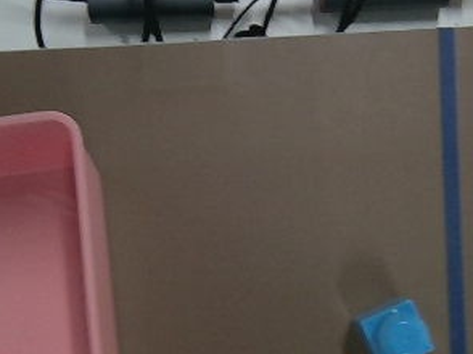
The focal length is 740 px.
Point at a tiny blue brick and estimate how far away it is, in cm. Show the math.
Location: (394, 330)
Edge pixels: (369, 347), (423, 321)
Apparent size = sqrt((423 - 369)^2 + (347 - 321)^2) = 60 px
Physical size: about 3.2 cm
Depth = focal length * physical size / apparent size = 740 * 3.2 / 60 = 39.5 cm
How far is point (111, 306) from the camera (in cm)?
43.9
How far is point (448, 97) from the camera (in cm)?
46.1
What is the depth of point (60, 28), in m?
0.58
